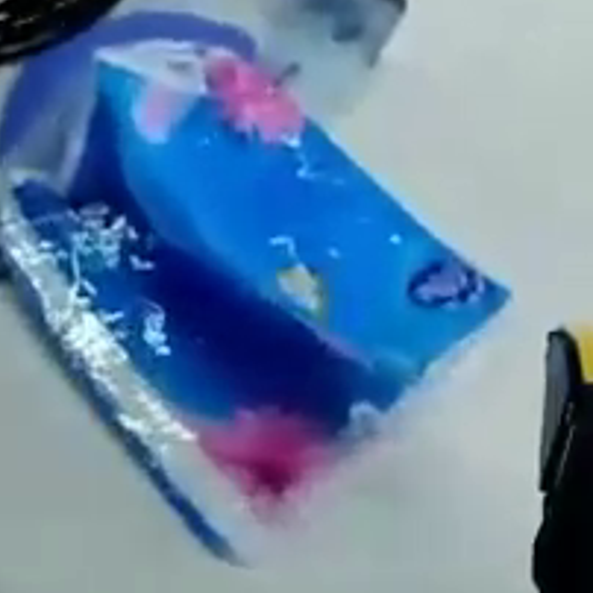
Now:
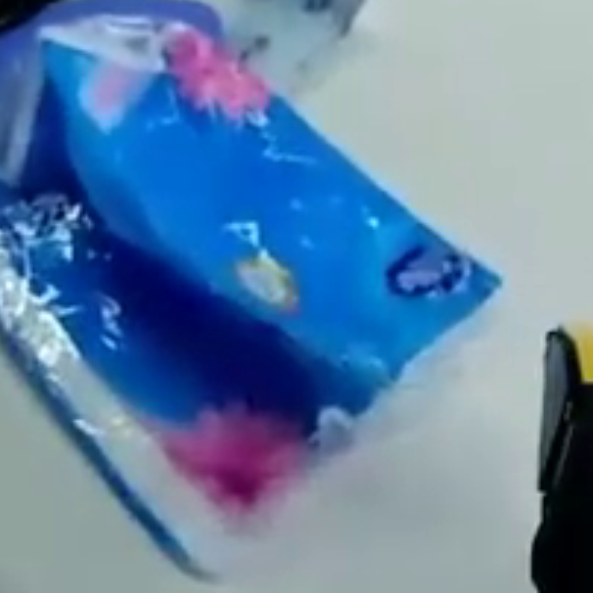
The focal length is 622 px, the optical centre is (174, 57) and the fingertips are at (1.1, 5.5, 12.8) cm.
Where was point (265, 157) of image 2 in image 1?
[299, 176]
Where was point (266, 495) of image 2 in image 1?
[296, 487]
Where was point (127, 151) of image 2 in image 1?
[175, 166]
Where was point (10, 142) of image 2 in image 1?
[63, 154]
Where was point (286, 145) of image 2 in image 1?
[318, 166]
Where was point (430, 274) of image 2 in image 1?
[447, 287]
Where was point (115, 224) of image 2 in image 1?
[166, 234]
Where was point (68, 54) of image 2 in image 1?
[120, 74]
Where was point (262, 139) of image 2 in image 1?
[296, 160]
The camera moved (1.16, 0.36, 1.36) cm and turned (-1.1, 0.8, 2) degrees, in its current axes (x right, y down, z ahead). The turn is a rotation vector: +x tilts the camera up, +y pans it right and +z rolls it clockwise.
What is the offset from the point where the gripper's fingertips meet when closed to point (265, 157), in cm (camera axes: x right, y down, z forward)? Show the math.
In image 1: (299, 176)
Lens distortion: too large to triangulate
Estimated depth: about 17.3 cm
Right of the camera = (x - centre x) * depth / focal length = (265 - 174) * 17.3 / 622 = 2.5 cm
Down from the camera = (y - centre y) * depth / focal length = (157 - 57) * 17.3 / 622 = 2.8 cm
Offset = (right, down, depth) - fingertips = (2.5, 2.8, 17.3) - (1.1, 5.5, 12.8) = (1.4, -2.7, 4.5) cm
Is that point where the fingertips would close? no
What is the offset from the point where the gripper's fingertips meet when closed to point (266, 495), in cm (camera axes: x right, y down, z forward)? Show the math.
In image 1: (296, 487)
Lens distortion: too large to triangulate
Estimated depth: about 11.7 cm
Right of the camera: about 2.1 cm
Down from the camera: about 10.2 cm
Offset = (right, down, depth) - fingertips = (2.1, 10.2, 11.7) - (1.1, 5.5, 12.8) = (1.0, 4.7, -1.1) cm
Is that point where the fingertips would close? no
